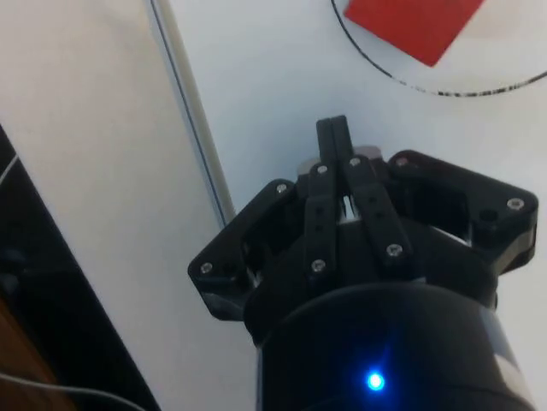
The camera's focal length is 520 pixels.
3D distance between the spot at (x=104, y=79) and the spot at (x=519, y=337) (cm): 36.8
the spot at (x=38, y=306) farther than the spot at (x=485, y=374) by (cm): 62.1
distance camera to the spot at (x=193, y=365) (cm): 56.5
